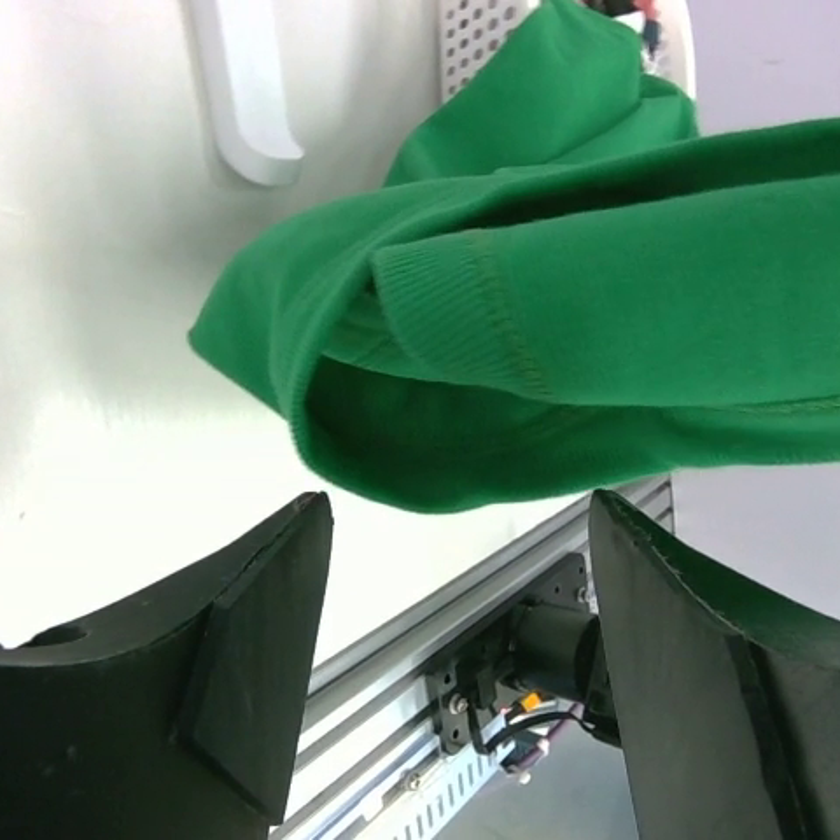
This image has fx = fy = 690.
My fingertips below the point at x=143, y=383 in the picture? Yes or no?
yes
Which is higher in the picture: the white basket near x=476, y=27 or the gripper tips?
the white basket near x=476, y=27
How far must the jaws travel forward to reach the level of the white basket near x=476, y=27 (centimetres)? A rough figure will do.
about 34 centimetres
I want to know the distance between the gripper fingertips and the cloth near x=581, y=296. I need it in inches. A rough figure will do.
about 2 inches
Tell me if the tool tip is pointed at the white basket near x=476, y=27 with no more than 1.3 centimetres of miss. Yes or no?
no
